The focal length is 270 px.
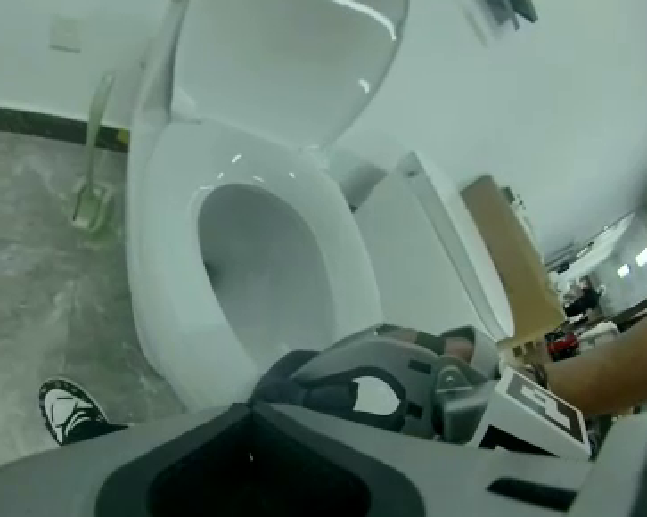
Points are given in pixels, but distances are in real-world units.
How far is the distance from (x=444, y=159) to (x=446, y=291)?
708mm

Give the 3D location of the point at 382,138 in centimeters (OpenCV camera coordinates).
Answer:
(23.9, -45.7, 103.0)

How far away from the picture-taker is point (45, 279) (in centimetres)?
38.4

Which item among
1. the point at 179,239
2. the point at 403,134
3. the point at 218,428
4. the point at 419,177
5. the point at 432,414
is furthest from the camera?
the point at 403,134

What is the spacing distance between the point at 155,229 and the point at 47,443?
49.1cm

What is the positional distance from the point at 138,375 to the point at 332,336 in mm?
426

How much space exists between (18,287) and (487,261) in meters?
1.380

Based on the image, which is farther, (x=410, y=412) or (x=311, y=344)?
(x=311, y=344)

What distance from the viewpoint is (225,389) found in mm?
217

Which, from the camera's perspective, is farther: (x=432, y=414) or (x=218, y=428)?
(x=432, y=414)

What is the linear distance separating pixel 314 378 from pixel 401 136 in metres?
1.068

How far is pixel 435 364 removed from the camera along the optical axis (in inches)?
6.96

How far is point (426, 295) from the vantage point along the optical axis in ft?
2.841

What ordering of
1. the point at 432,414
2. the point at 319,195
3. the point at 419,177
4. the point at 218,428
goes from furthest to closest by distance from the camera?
the point at 419,177 > the point at 319,195 > the point at 432,414 > the point at 218,428

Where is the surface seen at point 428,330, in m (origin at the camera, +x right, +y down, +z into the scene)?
(0.343, 0.225, 0.869)

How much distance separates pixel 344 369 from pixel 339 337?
176mm

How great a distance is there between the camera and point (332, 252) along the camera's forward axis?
43.7 cm

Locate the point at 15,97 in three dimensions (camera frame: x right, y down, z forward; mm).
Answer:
(-793, -482, 365)

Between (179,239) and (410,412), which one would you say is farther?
(179,239)

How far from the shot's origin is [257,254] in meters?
0.507

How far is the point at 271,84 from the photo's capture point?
15.52 inches

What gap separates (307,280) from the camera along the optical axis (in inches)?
17.37

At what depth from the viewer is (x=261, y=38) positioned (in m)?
0.333
